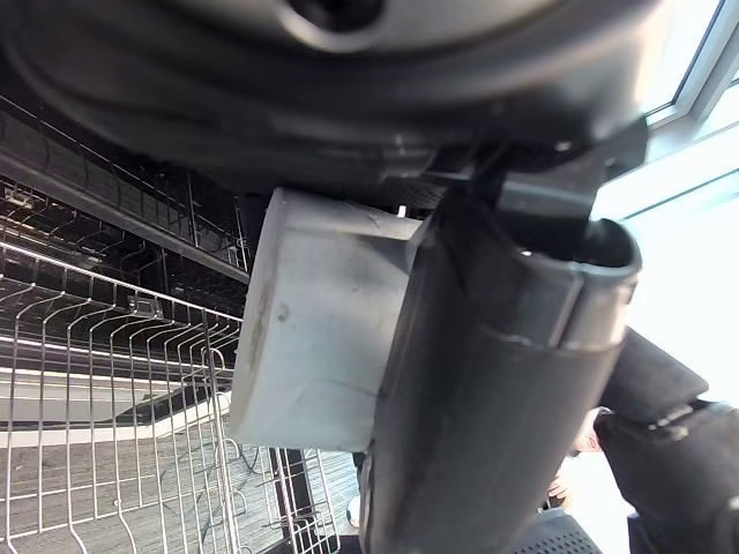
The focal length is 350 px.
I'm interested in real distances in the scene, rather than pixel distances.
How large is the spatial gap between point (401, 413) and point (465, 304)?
0.027 metres

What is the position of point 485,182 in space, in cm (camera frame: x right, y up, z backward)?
(1.6, 1.7, -5.6)

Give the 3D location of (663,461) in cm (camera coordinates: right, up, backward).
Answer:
(7.3, -4.4, -9.0)

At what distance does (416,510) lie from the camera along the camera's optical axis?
6.1 centimetres

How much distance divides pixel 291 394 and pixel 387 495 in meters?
0.030

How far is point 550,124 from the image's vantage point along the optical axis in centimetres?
5.2

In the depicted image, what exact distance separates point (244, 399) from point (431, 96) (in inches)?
2.89

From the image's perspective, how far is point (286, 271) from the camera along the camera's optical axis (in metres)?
0.074

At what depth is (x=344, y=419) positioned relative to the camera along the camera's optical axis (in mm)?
84

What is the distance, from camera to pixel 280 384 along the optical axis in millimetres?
79

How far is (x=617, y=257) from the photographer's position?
0.053m

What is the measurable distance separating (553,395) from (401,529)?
0.038 meters

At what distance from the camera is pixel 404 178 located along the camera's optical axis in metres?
0.061

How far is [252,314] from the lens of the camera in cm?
8.0

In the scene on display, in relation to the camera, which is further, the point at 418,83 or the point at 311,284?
the point at 311,284

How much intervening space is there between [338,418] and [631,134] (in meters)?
0.079

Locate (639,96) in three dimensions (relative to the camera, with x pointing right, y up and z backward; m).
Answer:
(0.036, 0.028, -0.049)

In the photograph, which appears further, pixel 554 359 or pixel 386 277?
pixel 386 277

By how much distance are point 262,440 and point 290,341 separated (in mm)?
28

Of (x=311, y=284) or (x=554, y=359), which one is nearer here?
(x=554, y=359)

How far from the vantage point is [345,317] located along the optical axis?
78 mm
